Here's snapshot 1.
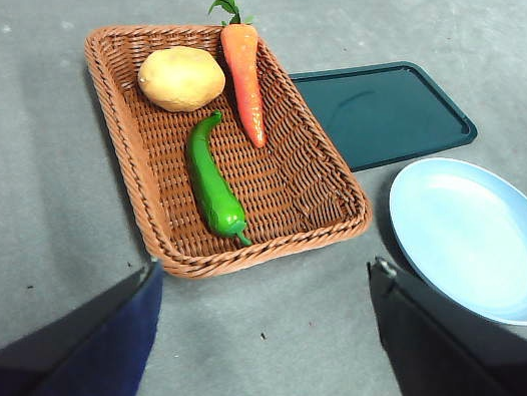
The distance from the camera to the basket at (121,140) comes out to 37.3 cm.
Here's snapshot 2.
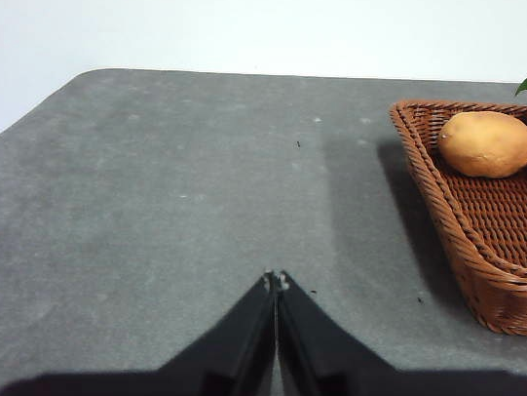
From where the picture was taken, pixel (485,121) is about 40.0 cm away.
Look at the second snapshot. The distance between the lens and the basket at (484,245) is 25.0 cm.
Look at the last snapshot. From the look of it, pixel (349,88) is 68.8 cm from the camera.
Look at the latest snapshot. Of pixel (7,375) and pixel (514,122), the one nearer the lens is pixel (7,375).
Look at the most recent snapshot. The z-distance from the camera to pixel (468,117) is 40.6 cm.
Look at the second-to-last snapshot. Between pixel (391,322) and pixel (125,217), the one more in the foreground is pixel (391,322).
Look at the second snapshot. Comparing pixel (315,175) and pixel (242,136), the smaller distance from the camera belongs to pixel (315,175).
